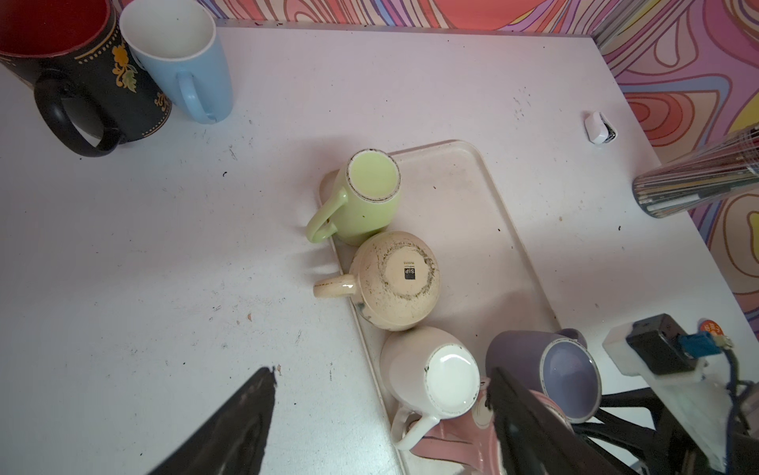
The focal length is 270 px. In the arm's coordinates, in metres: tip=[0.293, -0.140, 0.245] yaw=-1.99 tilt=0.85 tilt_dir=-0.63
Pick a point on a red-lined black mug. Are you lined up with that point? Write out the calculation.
Red-lined black mug: pixel (101, 99)
Spot straight below the gripper: (332, 355)
Error right in the image ≈ -0.250 m
Error up in the image ≈ 0.230 m
Image right, in the arm's axes = (cos(yaw), sin(yaw)) = (cos(-1.99), sin(-1.99)) = (-0.407, -0.913)
Image up, in the arm's axes = (-sin(yaw), cos(yaw)) = (0.913, -0.407)
Move = error right × image right + error up × image up = -0.250 × (-0.407, -0.913) + 0.230 × (0.913, -0.407) = (0.312, 0.135) m
Target = tip + move = (0.293, -0.140) + (0.312, 0.135) = (0.605, -0.005) m
Distance to move = √(0.312² + 0.135²) = 0.340 m
Lined up (within 0.02 m)? 0.340 ≥ 0.02, so no
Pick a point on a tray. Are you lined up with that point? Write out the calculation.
Tray: pixel (452, 210)
Spot straight below the gripper: (332, 355)
Error right in the image ≈ 0.165 m
Error up in the image ≈ 0.184 m
Image right, in the arm's axes = (cos(yaw), sin(yaw)) = (cos(-1.99), sin(-1.99)) = (-0.407, -0.913)
Image up, in the arm's axes = (-sin(yaw), cos(yaw)) = (0.913, -0.407)
Move = error right × image right + error up × image up = 0.165 × (-0.407, -0.913) + 0.184 × (0.913, -0.407) = (0.101, -0.226) m
Target = tip + move = (0.293, -0.140) + (0.101, -0.226) = (0.394, -0.366) m
Distance to move = √(0.101² + (-0.226)²) = 0.248 m
Lined up (within 0.02 m)? 0.248 ≥ 0.02, so no
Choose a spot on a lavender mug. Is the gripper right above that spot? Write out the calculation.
Lavender mug: pixel (549, 360)
Spot straight below the gripper: (332, 355)
Error right in the image ≈ 0.213 m
Error up in the image ≈ -0.005 m
Image right, in the arm's axes = (cos(yaw), sin(yaw)) = (cos(-1.99), sin(-1.99)) = (-0.407, -0.913)
Image up, in the arm's axes = (-sin(yaw), cos(yaw)) = (0.913, -0.407)
Move = error right × image right + error up × image up = 0.213 × (-0.407, -0.913) + (-0.005) × (0.913, -0.407) = (-0.091, -0.192) m
Target = tip + move = (0.293, -0.140) + (-0.091, -0.192) = (0.202, -0.332) m
Distance to move = √((-0.091)² + (-0.192)²) = 0.212 m
Lined up (within 0.02 m)? 0.212 ≥ 0.02, so no
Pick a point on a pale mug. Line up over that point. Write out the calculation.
Pale mug: pixel (359, 208)
Spot straight below the gripper: (332, 355)
Error right in the image ≈ 0.012 m
Error up in the image ≈ 0.129 m
Image right, in the arm's axes = (cos(yaw), sin(yaw)) = (cos(-1.99), sin(-1.99)) = (-0.407, -0.913)
Image up, in the arm's axes = (-sin(yaw), cos(yaw)) = (0.913, -0.407)
Move = error right × image right + error up × image up = 0.012 × (-0.407, -0.913) + 0.129 × (0.913, -0.407) = (0.113, -0.063) m
Target = tip + move = (0.293, -0.140) + (0.113, -0.063) = (0.406, -0.203) m
Distance to move = √(0.113² + (-0.063)²) = 0.129 m
Lined up before moving (within 0.02 m)? 0.129 ≥ 0.02, so no
